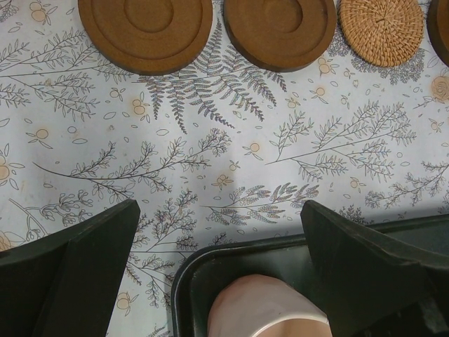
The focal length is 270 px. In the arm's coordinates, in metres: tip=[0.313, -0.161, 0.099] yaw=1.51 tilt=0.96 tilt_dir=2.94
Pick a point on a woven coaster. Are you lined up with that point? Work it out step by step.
Woven coaster: at (382, 29)
Where the gripper would land, going straight down: (199, 201)
Error right in the picture ≈ 0.184 m
Error up in the picture ≈ 0.175 m
Picture right, in the arm's axes = (cos(yaw), sin(yaw)) = (cos(1.51), sin(1.51)) = (0.061, 0.998)
Picture up, in the arm's axes = (-sin(yaw), cos(yaw)) = (-0.998, 0.061)
Move = error right · picture right + error up · picture up = 0.184 · (0.061, 0.998) + 0.175 · (-0.998, 0.061) = (-0.163, 0.194) m
New position = tip + move = (0.313, -0.161) + (-0.163, 0.194) = (0.150, 0.033) m
Length of the move = √((-0.163)² + 0.194²) = 0.253 m
Lined up (within 0.02 m)? 0.253 ≥ 0.02, so no
